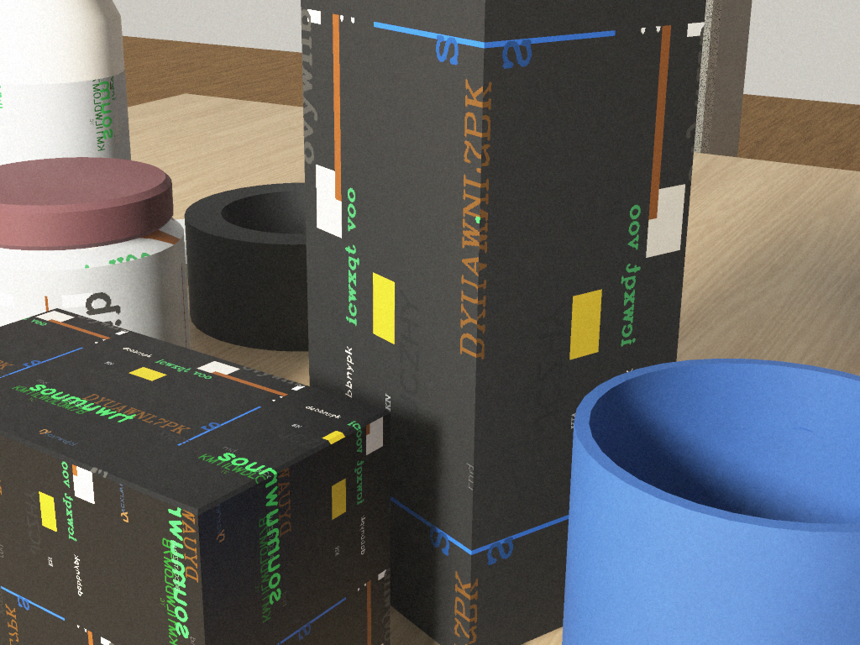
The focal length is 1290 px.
[request] Is distance camera to the spot at (45, 347) smaller than 50 cm?
(A) No
(B) Yes
[reply] B
[request] What depth does the camera see the mug at (727, 462) at?
(A) 29.9 cm
(B) 16.3 cm
[reply] A
[request] Which is closer to where the photo was taken from, the spot at (343, 271) or the spot at (798, 495)?
(A) the spot at (343, 271)
(B) the spot at (798, 495)
[reply] B
[request] Let me know the depth of the spot at (39, 522).
(A) 29.2 cm
(B) 18.6 cm
[reply] A
[request] How far away does the spot at (373, 266) sit from the point where this was shot?
(A) 62.7 cm
(B) 33.9 cm
(C) 115.9 cm
[reply] B
[request] Tell me the distance from the camera to the spot at (540, 259).
(A) 31.3 cm
(B) 59.3 cm
[reply] A
